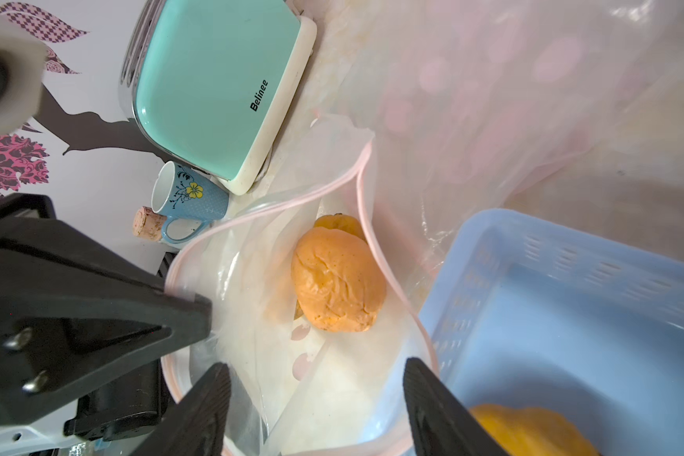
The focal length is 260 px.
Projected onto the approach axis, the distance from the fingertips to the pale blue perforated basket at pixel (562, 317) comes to 7 centimeters.
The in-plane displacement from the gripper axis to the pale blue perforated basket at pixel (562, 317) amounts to 16 centimeters right and 4 centimeters down.
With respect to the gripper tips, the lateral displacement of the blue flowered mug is 21 centimeters left.
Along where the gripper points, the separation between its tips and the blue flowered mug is 32 centimeters.
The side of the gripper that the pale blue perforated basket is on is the right.
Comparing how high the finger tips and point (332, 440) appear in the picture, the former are higher.
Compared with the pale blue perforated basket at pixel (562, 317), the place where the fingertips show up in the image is lower.
